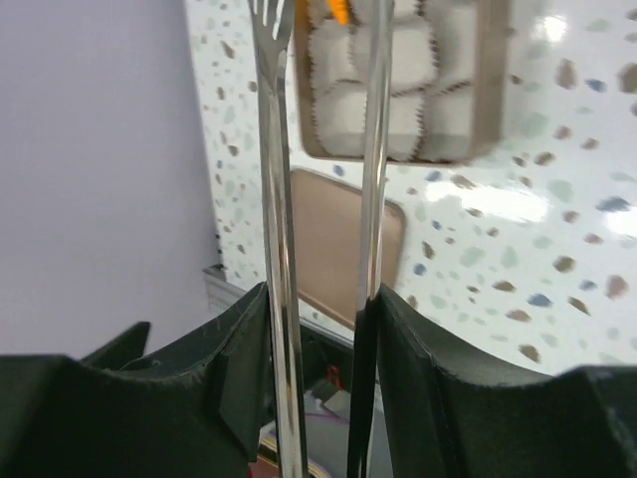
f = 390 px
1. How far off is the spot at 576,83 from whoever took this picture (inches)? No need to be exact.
The depth is 11 in.
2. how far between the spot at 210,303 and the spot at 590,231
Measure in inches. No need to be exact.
Around 26 in.
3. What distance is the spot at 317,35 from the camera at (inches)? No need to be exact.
Estimated at 15 in.
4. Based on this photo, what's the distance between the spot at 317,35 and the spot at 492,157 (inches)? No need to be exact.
Roughly 8 in.
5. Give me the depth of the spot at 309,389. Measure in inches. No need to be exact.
Somewhere near 23 in.
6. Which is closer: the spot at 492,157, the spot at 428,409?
It's the spot at 428,409.
